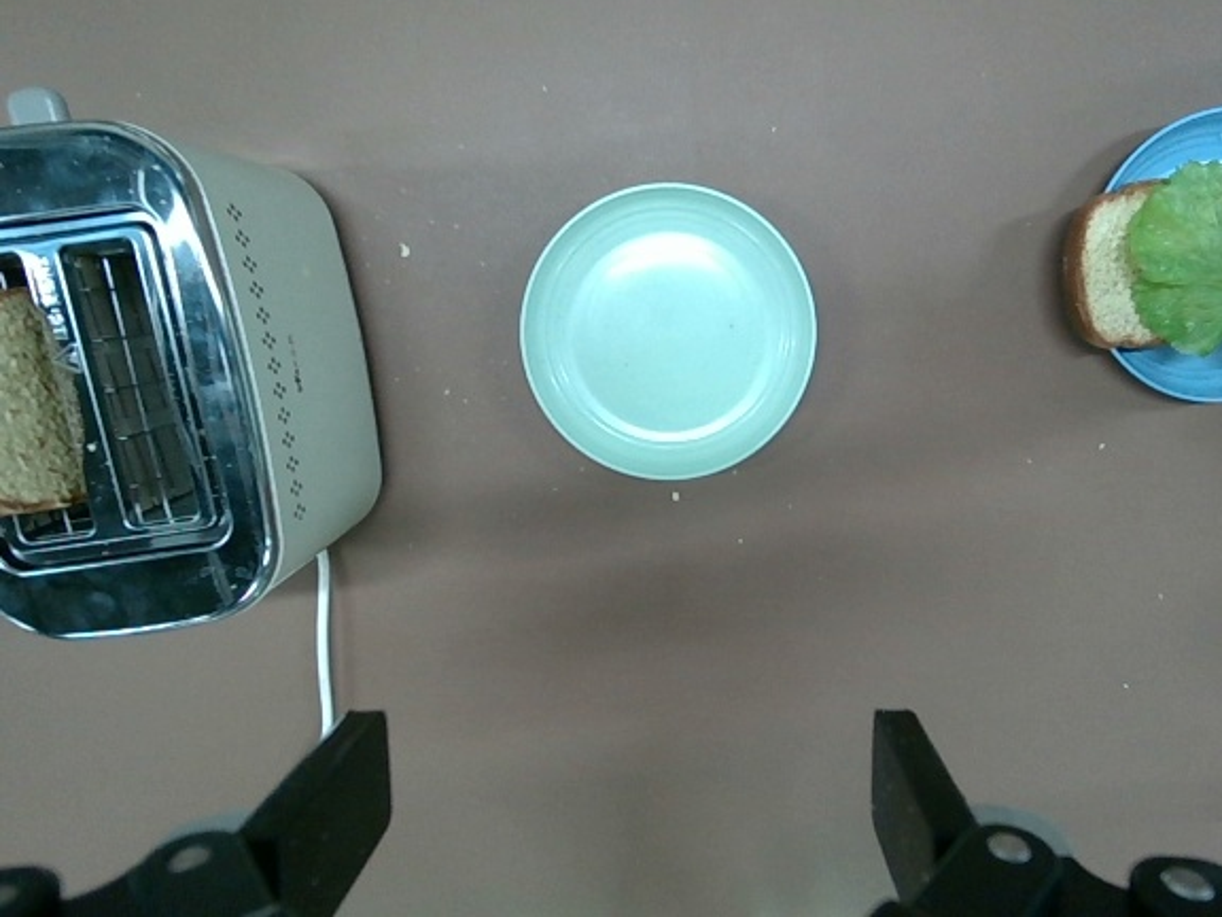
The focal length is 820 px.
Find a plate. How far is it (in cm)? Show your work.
Position in the image: (667, 323)
Edges: (520, 331), (815, 331)
Size in the image = 815 - 520 = 295 px
True size ≈ 19.9 cm
Distance from the camera = focal length × true size / size in the image = 820 × 19.9 / 295 = 55.3 cm
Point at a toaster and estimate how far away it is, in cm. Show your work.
Position in the image: (181, 268)
Edges: (189, 147), (189, 623)
Size in the image = 623 - 147 = 476 px
True size ≈ 23.5 cm
Distance from the camera = focal length × true size / size in the image = 820 × 23.5 / 476 = 40.5 cm
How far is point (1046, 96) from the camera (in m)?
0.56
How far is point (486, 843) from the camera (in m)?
0.64
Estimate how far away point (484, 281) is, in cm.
56.7
